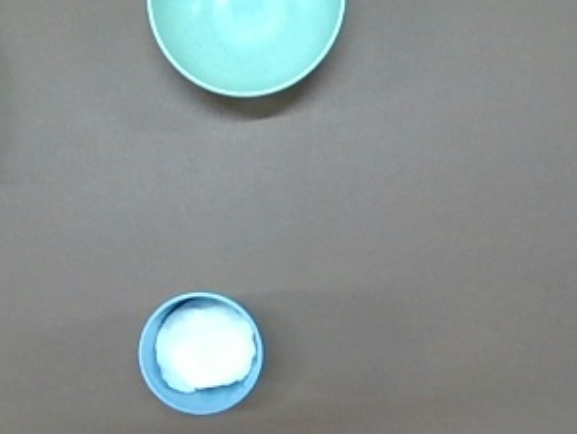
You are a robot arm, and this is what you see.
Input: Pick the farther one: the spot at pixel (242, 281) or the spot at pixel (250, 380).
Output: Comparing the spot at pixel (242, 281) with the spot at pixel (250, 380), the object at greater depth is the spot at pixel (242, 281).
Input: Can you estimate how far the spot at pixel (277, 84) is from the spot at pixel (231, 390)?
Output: A string stretched from the spot at pixel (231, 390) to the spot at pixel (277, 84) would measure 21.7cm.
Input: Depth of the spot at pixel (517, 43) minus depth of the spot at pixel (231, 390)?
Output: Behind the spot at pixel (231, 390), at a greater camera distance, sits the spot at pixel (517, 43), by 8.3cm.
